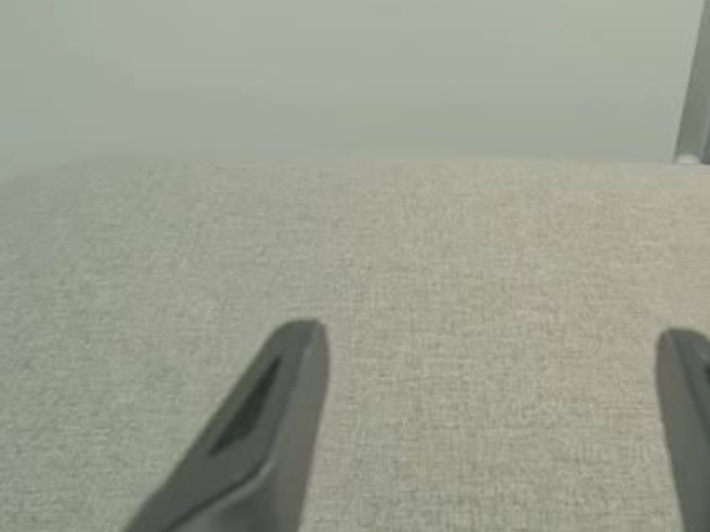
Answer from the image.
**Question:** Depth comparison between the surface at 375,453 and the surface at 336,269: which is farther?
**Answer:** the surface at 336,269

**Question:** Give me the direct distance from the surface at 375,453 to the surface at 336,269. In millimetres, please.
**Answer:** 115 mm

**Question:** Please tell me the depth of the surface at 709,19 as seen from the camera. In millimetres, please.
**Answer:** 700 mm

**Question:** Which object, the surface at 652,447 or the surface at 375,210, has more distance to the camera?
**Answer:** the surface at 375,210

**Question:** I want to know how far the surface at 465,166 is from the camera. In millimetres, please.
**Answer:** 468 mm

**Question:** Please estimate how far the surface at 308,183 lies from the surface at 709,19. In millimetres, please.
**Answer:** 451 mm

